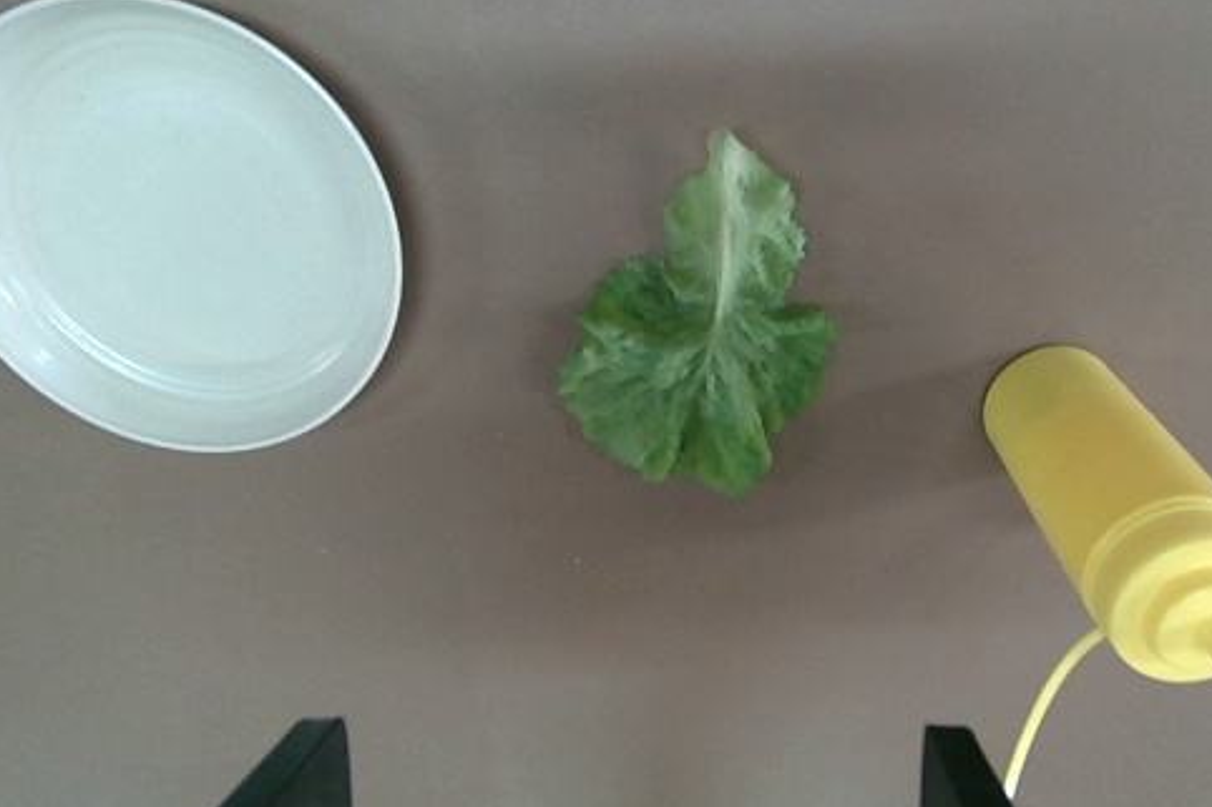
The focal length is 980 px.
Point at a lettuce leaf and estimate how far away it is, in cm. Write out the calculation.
Position in the image: (705, 328)
Edge pixels: (620, 460), (798, 223)
Apparent size = sqrt((798 - 620)^2 + (460 - 223)^2) = 296 px
Actual size: about 14.1 cm
Depth = focal length * actual size / apparent size = 980 * 14.1 / 296 = 46.7 cm
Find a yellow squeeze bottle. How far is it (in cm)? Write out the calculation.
Position in the image: (1132, 506)
Edge pixels: (1075, 585), (1202, 467)
Apparent size = sqrt((1202 - 1075)^2 + (585 - 467)^2) = 173 px
Actual size: about 6.4 cm
Depth = focal length * actual size / apparent size = 980 * 6.4 / 173 = 36.3 cm
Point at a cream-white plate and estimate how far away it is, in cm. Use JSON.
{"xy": [154, 217], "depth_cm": 42.1}
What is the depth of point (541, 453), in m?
0.48
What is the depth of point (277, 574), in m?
0.51
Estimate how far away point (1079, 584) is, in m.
0.35
